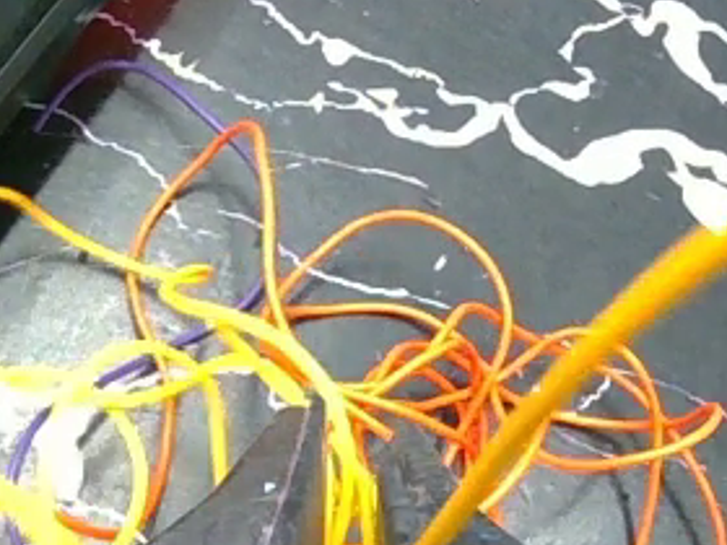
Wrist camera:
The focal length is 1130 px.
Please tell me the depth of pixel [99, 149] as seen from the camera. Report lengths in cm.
Approx. 24.4 centimetres
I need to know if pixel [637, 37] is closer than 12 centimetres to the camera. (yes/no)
No
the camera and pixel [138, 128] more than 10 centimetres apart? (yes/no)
Yes
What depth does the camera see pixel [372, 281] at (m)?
Approx. 0.245 metres
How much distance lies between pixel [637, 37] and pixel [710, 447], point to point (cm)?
Approx. 10.7 centimetres
